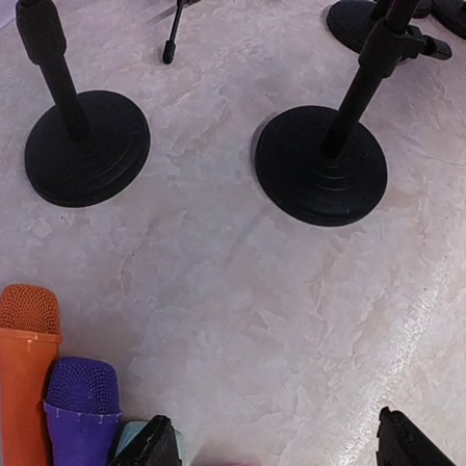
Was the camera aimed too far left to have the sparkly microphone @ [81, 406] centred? No
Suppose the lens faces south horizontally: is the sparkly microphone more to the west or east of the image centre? East
